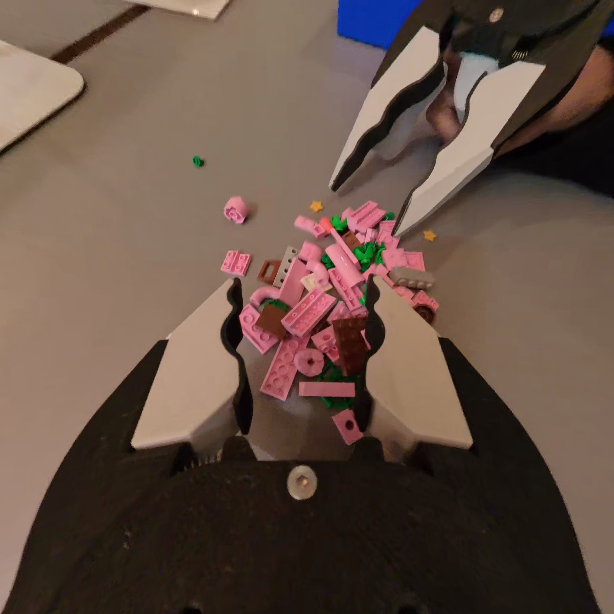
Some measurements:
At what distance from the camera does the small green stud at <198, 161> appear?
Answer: 211 millimetres.
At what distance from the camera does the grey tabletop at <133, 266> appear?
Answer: 177 millimetres.
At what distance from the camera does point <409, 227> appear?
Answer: 166 millimetres.
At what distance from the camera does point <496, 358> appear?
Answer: 169 millimetres.
